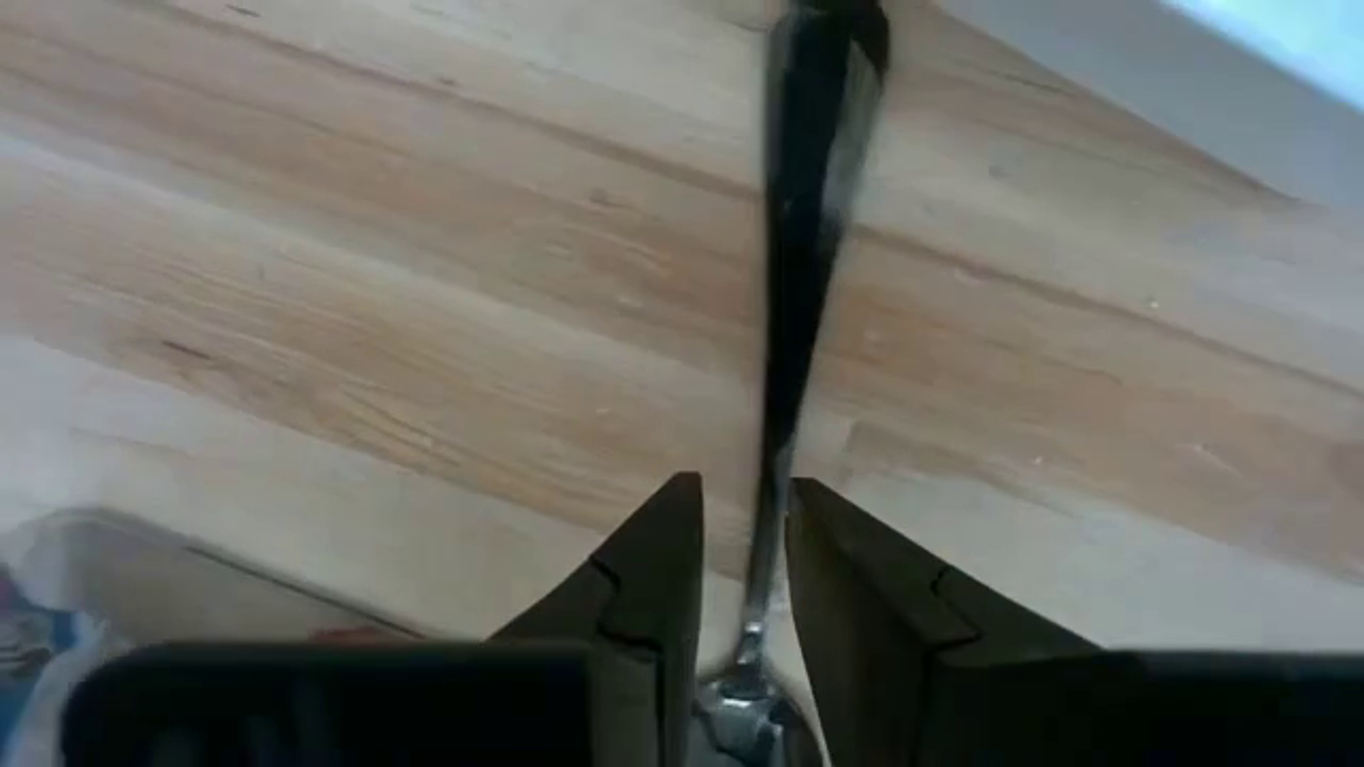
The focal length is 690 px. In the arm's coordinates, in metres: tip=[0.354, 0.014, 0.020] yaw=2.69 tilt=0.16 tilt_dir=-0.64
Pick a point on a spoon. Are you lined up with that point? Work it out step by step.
Spoon: pixel (793, 320)
Going straight down, the gripper lands at: (759, 433)
Offset right in the picture ≈ 0.005 m
Offset up in the picture ≈ 0.024 m
Picture right, in the arm's axes = (cos(yaw), sin(yaw)) = (cos(2.69), sin(2.69)) = (-0.900, 0.436)
Picture up, in the arm's axes = (-sin(yaw), cos(yaw)) = (-0.436, -0.900)
Move = offset right × picture right + offset up × picture up = 0.005 × (-0.900, 0.436) + 0.024 × (-0.436, -0.900) = (-0.015, -0.019) m
Goal = tip + move = (0.354, 0.014) + (-0.015, -0.019) = (0.339, -0.005) m
Distance to move = √((-0.015)² + (-0.019)²) = 0.024 m
Lined up (within 0.02 m)? 0.024 ≥ 0.02, so no
